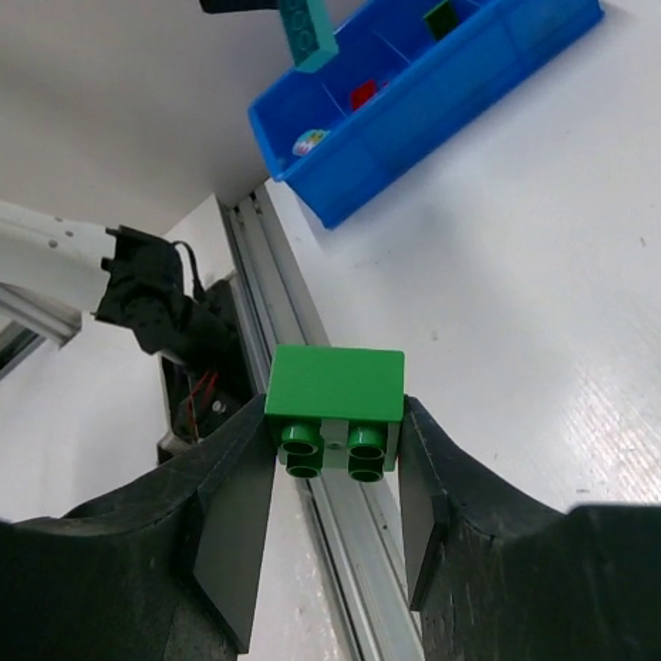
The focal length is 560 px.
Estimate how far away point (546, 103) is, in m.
0.505
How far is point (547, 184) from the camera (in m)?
0.454
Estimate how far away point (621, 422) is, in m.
0.326
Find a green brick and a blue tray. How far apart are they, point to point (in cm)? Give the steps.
Green brick: at (334, 398), depth ≈ 12.9 cm
Blue tray: at (441, 84), depth ≈ 51.5 cm
Difference in the image plane ≈ 26.2 cm
Depth difference = 51.5 − 12.9 = 38.6 cm
Distance = √(difference in the image plane² + depth difference²) = √(26.2² + 38.6²) = 46.7 cm
